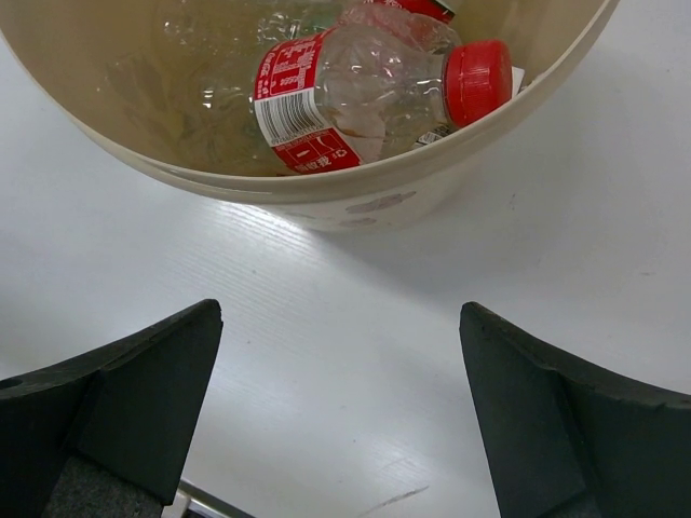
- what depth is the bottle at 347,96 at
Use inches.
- About 6.3 inches
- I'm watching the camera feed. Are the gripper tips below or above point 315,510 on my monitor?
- Above
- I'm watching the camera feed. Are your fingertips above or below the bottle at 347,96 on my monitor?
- Below
